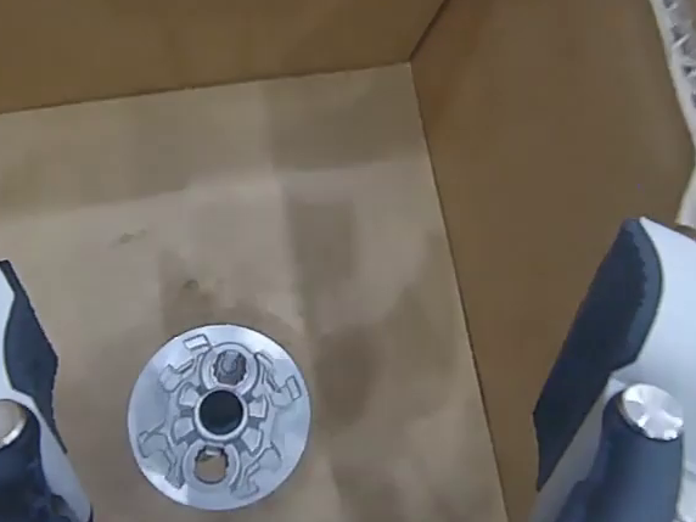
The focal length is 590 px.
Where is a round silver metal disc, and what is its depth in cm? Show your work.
Pixel: (220, 405)
Endpoints: (219, 325), (219, 509)
Size in pixels = 509 - 325 = 184 px
Physical size ~ 7.0 cm
Distance from the camera = focal length * physical size / size in pixels = 590 * 7.0 / 184 = 22.4 cm
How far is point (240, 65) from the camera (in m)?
0.249
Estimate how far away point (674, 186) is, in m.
0.129
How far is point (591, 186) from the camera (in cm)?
15.9
